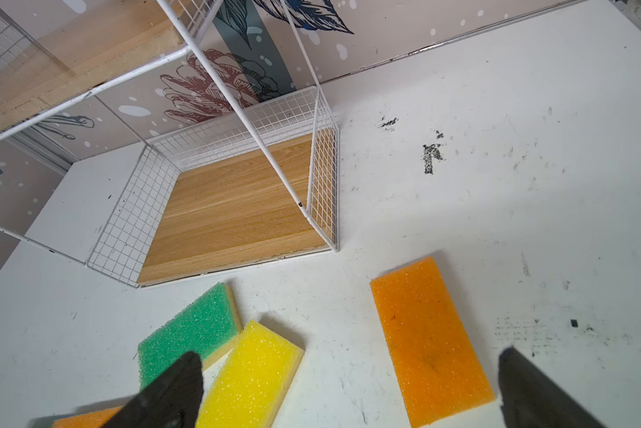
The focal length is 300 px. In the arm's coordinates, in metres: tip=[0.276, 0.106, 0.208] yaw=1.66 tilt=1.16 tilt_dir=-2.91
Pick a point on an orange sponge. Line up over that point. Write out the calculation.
Orange sponge: pixel (443, 382)
Going straight down, the gripper lands at: (418, 410)
Offset right in the image ~ 0.023 m
Offset up in the image ~ 0.016 m
Image right, in the arm's axes = (cos(yaw), sin(yaw)) = (cos(1.66), sin(1.66)) = (-0.089, 0.996)
Image up, in the arm's axes = (-sin(yaw), cos(yaw)) = (-0.996, -0.089)
Move = offset right * image right + offset up * image up = 0.023 * (-0.089, 0.996) + 0.016 * (-0.996, -0.089) = (-0.018, 0.021) m
Target = tip + move = (0.276, 0.106) + (-0.018, 0.021) = (0.258, 0.127) m
Distance to move = sqrt((-0.018)**2 + 0.021**2) = 0.028 m
Lined up before the move (within 0.02 m)? 0.028 >= 0.02, so no
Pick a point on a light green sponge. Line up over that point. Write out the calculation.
Light green sponge: pixel (205, 327)
Going straight down, the gripper lands at: (418, 410)
Offset right in the image ~ -0.224 m
Offset up in the image ~ 0.076 m
Image right, in the arm's axes = (cos(yaw), sin(yaw)) = (cos(1.66), sin(1.66)) = (-0.089, 0.996)
Image up, in the arm's axes = (-sin(yaw), cos(yaw)) = (-0.996, -0.089)
Move = offset right * image right + offset up * image up = -0.224 * (-0.089, 0.996) + 0.076 * (-0.996, -0.089) = (-0.056, -0.230) m
Target = tip + move = (0.276, 0.106) + (-0.056, -0.230) = (0.220, -0.124) m
Distance to move = sqrt((-0.056)**2 + (-0.230)**2) = 0.237 m
Lined up before the move (within 0.02 m)? 0.237 >= 0.02, so no
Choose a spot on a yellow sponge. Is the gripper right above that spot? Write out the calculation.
Yellow sponge: pixel (240, 406)
Going straight down, the gripper lands at: (418, 410)
Offset right in the image ~ -0.161 m
Offset up in the image ~ 0.006 m
Image right, in the arm's axes = (cos(yaw), sin(yaw)) = (cos(1.66), sin(1.66)) = (-0.089, 0.996)
Image up, in the arm's axes = (-sin(yaw), cos(yaw)) = (-0.996, -0.089)
Move = offset right * image right + offset up * image up = -0.161 * (-0.089, 0.996) + 0.006 * (-0.996, -0.089) = (0.008, -0.161) m
Target = tip + move = (0.276, 0.106) + (0.008, -0.161) = (0.284, -0.055) m
Distance to move = sqrt(0.008**2 + (-0.161)**2) = 0.161 m
Lined up (within 0.02 m)? 0.161 >= 0.02, so no
